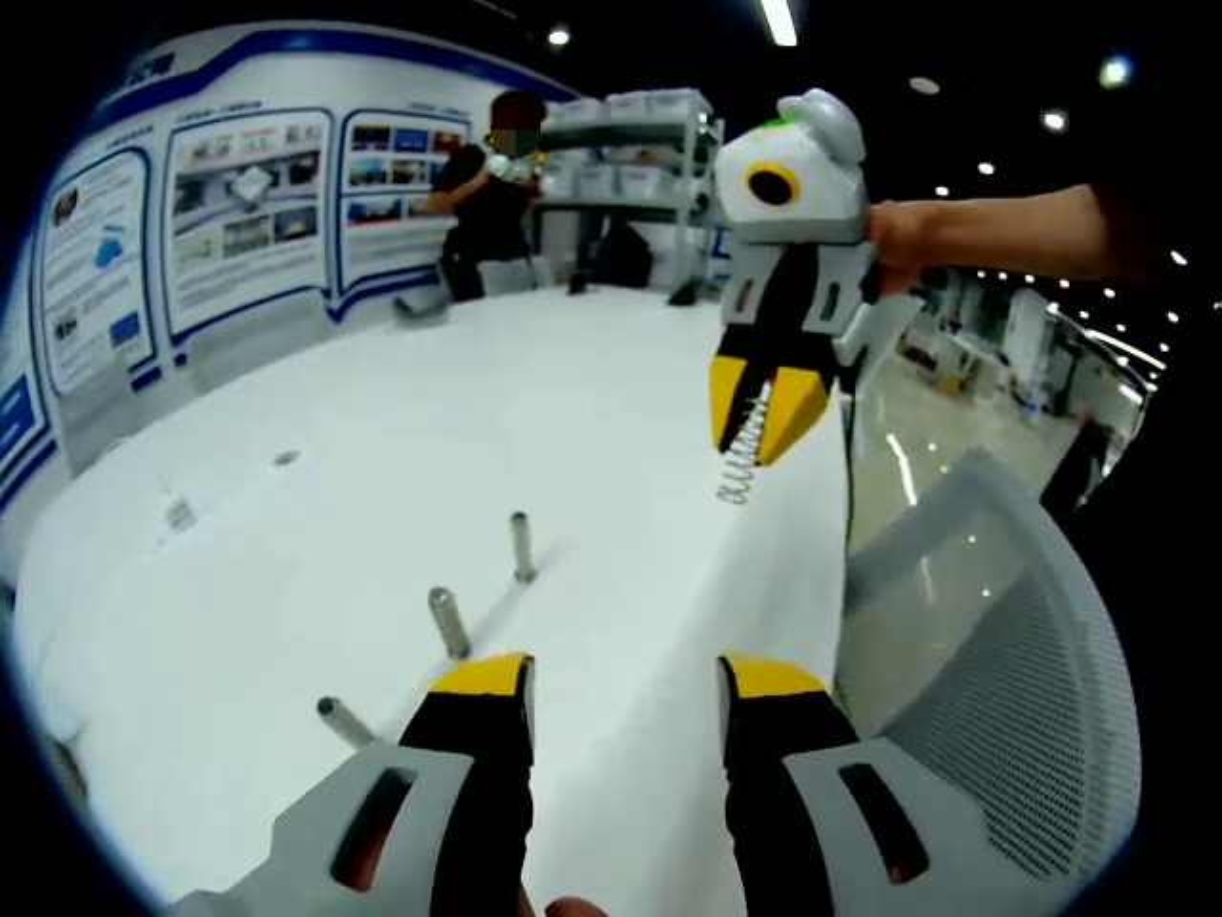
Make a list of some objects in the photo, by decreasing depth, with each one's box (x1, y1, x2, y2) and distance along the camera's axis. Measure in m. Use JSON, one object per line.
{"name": "white storage box", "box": [577, 164, 619, 201], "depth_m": 2.137}
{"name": "white storage box", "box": [619, 164, 676, 204], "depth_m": 2.031}
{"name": "metal cylinder", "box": [510, 512, 537, 583], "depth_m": 0.277}
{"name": "metal cylinder", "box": [428, 586, 472, 661], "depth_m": 0.193}
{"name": "metal cylinder", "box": [317, 697, 378, 749], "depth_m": 0.123}

